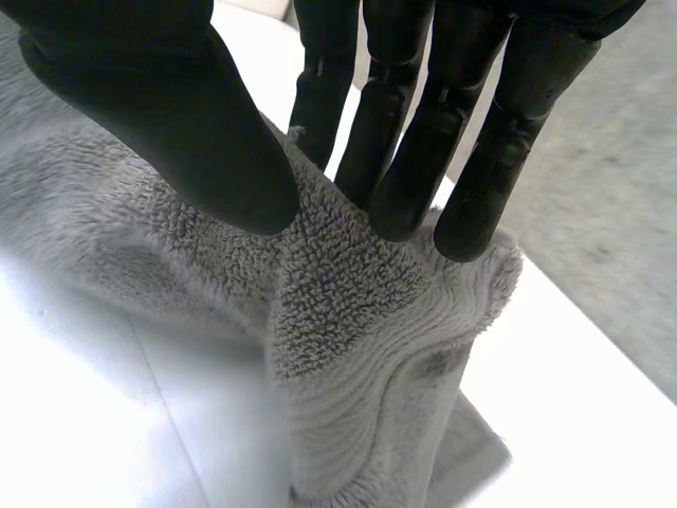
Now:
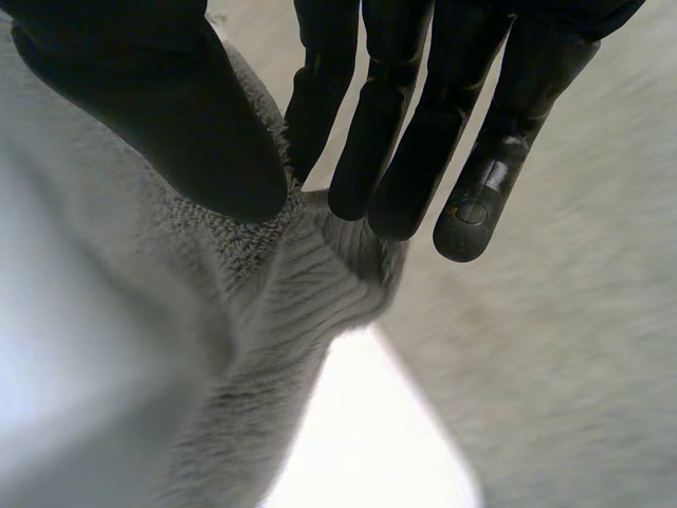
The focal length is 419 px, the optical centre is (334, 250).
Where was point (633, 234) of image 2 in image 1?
out of view
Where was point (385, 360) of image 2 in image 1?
[651, 403]
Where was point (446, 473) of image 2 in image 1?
out of view
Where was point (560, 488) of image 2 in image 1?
out of view
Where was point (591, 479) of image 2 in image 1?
out of view
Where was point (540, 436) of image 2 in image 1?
out of view
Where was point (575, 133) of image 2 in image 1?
out of view
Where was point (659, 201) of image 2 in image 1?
out of view
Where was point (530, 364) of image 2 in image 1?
out of view
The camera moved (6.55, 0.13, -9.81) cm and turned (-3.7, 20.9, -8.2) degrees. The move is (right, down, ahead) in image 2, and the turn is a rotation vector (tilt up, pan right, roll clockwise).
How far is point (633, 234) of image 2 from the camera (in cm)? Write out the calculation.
Same point in image 1: out of view, so can't triangulate
Depth by eye ≈ 56.5 cm
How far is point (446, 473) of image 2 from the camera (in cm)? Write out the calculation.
Same point in image 1: out of view, so can't triangulate
Depth by eye ≈ 63.8 cm
